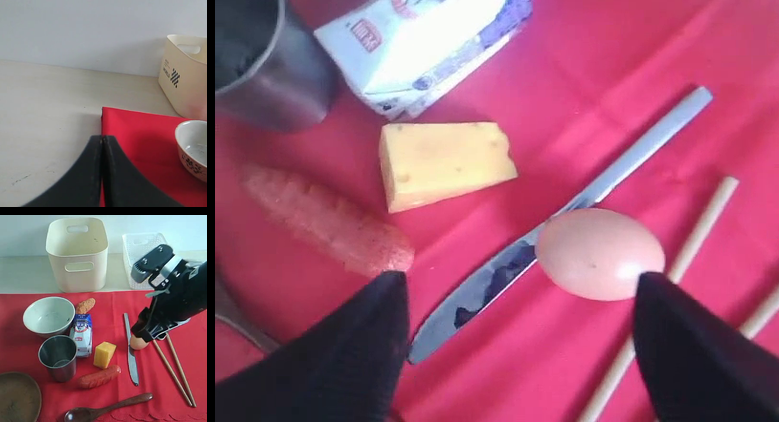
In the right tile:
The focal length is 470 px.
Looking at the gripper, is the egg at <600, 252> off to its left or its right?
Right.
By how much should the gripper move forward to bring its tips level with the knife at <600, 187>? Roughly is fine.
Around 13 cm.
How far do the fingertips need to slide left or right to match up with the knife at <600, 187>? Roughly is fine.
4 cm to the right.
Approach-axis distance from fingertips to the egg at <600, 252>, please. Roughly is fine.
Around 8 cm.
